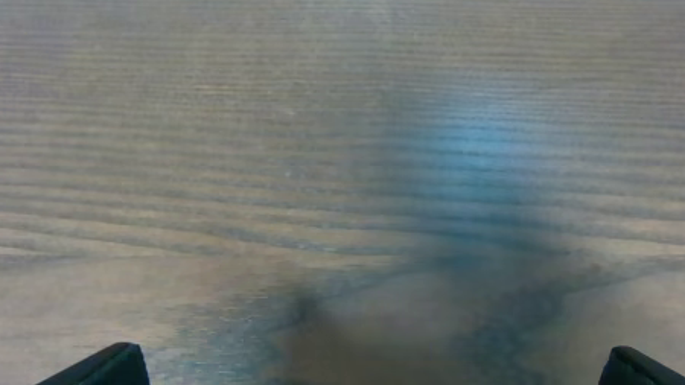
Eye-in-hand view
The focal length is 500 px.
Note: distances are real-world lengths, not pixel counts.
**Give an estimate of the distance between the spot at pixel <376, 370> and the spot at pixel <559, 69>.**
0.156 metres

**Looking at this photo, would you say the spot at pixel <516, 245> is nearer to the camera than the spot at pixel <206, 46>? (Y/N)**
Y

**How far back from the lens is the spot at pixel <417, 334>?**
0.176 metres

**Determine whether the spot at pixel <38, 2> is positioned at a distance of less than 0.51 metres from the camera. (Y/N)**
Y

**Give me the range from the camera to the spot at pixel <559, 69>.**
0.222 metres

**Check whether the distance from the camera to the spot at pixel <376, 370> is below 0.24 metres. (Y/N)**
Y

